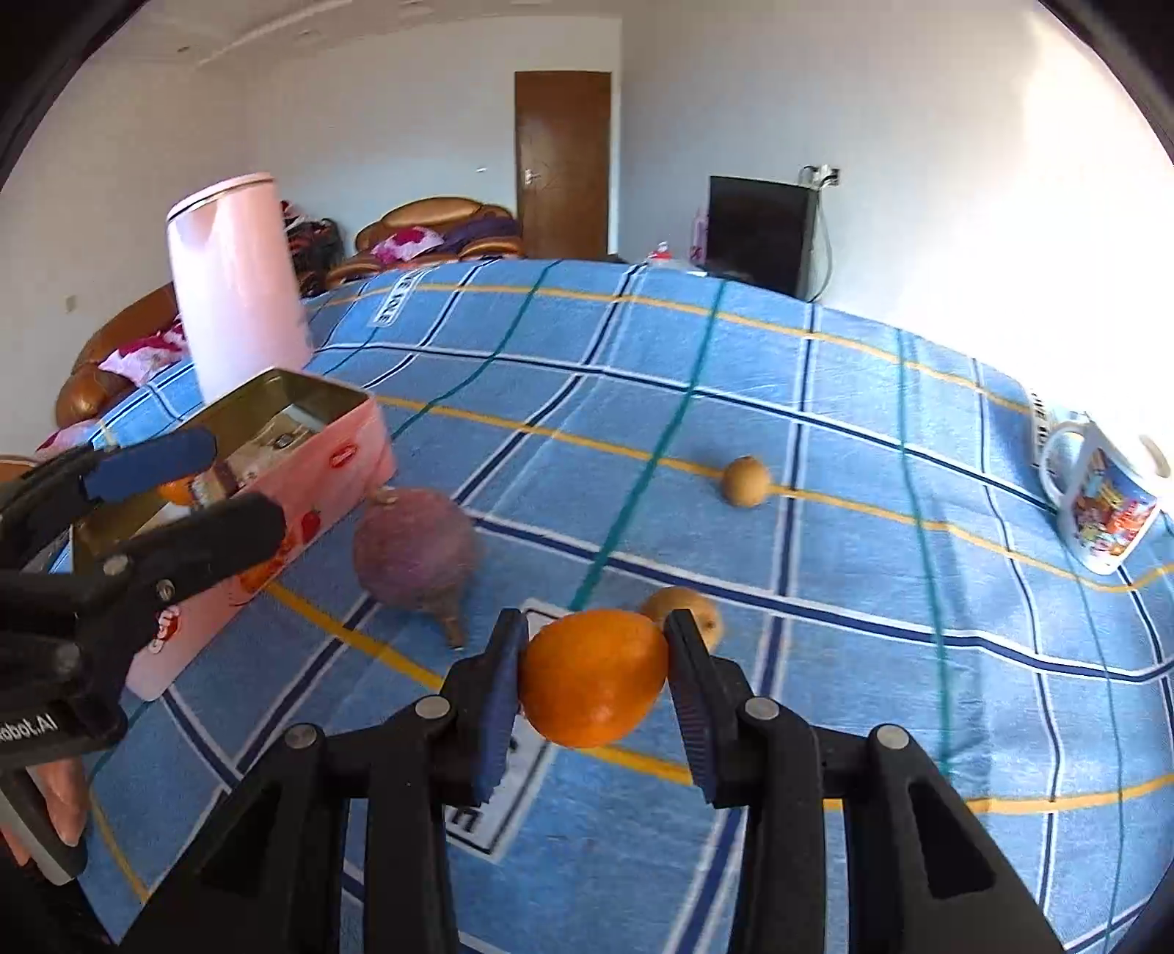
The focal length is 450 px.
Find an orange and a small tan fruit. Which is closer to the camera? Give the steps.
Orange: at (593, 674), depth ~ 9.5 cm
Small tan fruit: at (748, 478), depth ~ 20.8 cm
Compare the depths: 9.5 < 20.8
Closer: orange
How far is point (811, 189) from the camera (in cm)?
104.3
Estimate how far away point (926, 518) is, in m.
0.204
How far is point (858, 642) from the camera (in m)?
0.152
